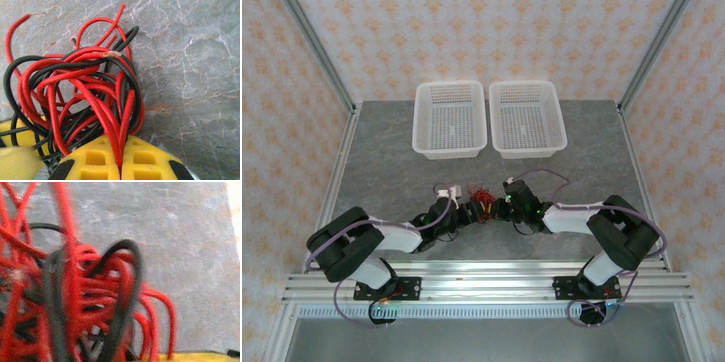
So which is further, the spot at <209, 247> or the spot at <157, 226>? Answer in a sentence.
That would be the spot at <209, 247>.
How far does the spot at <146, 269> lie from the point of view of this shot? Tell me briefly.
Roughly 26.0cm.
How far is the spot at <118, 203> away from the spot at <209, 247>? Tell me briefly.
Looks like 25.2cm.
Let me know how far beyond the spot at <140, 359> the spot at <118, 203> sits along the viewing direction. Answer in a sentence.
I'd say 10.6cm.
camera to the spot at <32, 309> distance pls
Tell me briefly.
10.2cm from the camera.
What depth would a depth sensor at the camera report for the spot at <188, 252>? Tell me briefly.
36.9cm, roughly.
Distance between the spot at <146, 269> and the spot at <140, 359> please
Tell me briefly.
13.1cm or so.
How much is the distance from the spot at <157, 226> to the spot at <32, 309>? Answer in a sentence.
They're about 22.1cm apart.
